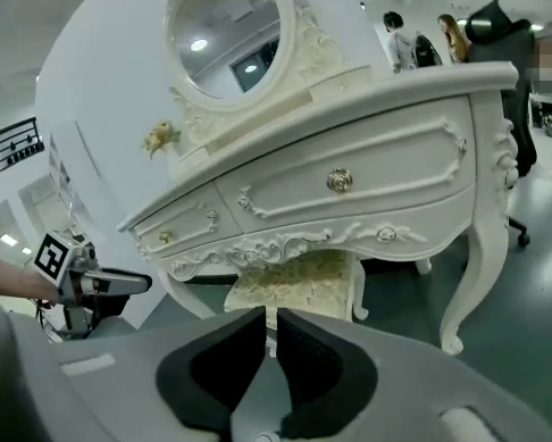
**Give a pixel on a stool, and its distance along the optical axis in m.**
294,277, 0.428 metres

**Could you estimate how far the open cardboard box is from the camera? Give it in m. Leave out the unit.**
not in the image

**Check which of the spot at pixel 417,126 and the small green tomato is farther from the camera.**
not in frame

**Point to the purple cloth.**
purple cloth not visible

